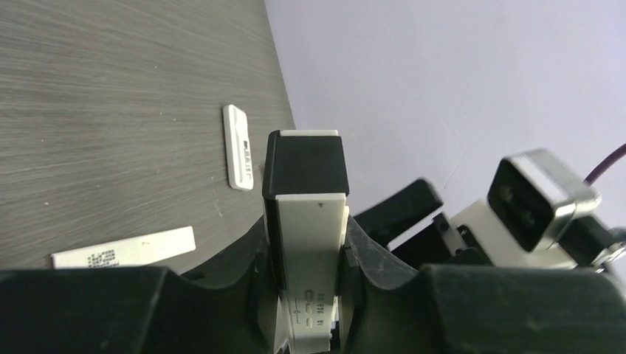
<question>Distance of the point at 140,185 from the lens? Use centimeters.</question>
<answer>Approximately 32.6 cm.</answer>
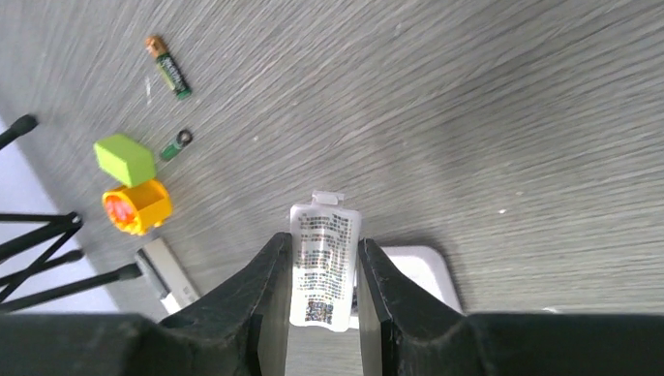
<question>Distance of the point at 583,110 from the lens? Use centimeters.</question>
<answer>Approximately 14.1 cm.</answer>
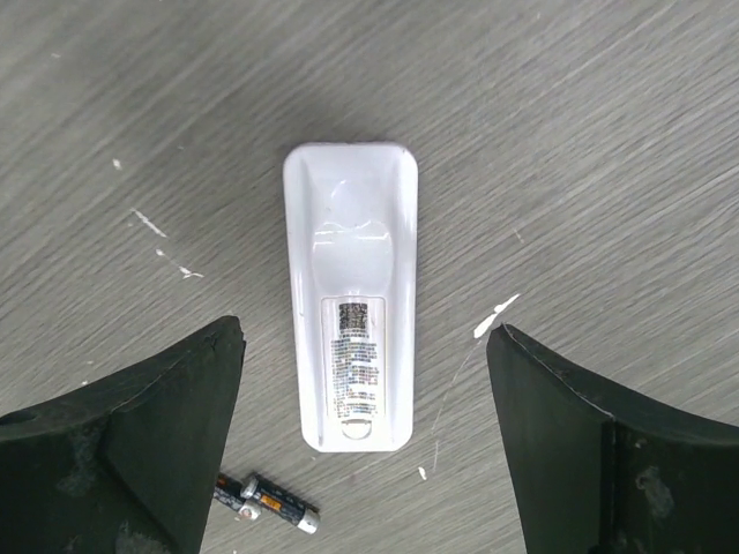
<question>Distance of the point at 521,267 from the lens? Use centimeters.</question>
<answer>Approximately 20.9 cm.</answer>
